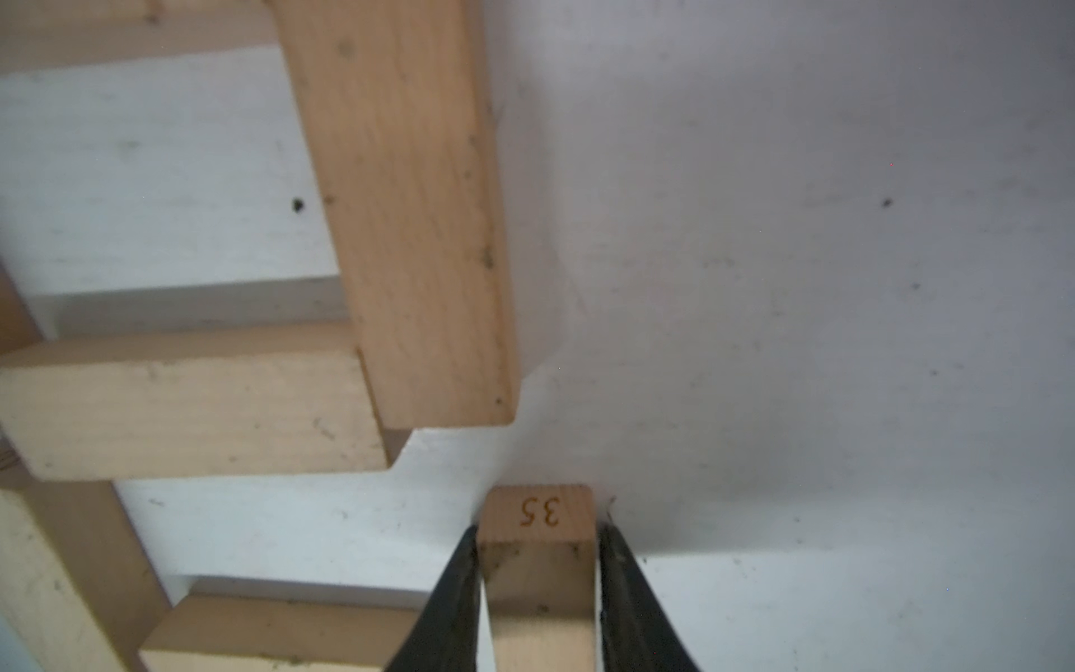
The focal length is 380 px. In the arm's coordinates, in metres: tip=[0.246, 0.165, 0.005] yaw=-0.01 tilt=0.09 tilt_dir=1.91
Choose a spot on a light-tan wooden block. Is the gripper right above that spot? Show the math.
Light-tan wooden block: pixel (539, 521)
Where the gripper would land: (537, 550)
Offset right in the picture ≈ 0.000 m
Offset up in the picture ≈ 0.019 m
Picture right, in the arm's axes = (cos(yaw), sin(yaw)) = (cos(-0.01), sin(-0.01)) = (1.000, -0.010)
Picture up, in the arm's axes = (-sin(yaw), cos(yaw)) = (0.010, 1.000)
Move = offset right · picture right + offset up · picture up = 0.000 · (1.000, -0.010) + 0.019 · (0.010, 1.000) = (0.000, 0.019) m
New position = tip + move = (0.246, 0.165) + (0.000, 0.019) = (0.246, 0.184) m
Distance to move = √(0.000² + 0.019²) = 0.019 m
Lined up (within 0.02 m)? 0.019 < 0.02, so yes
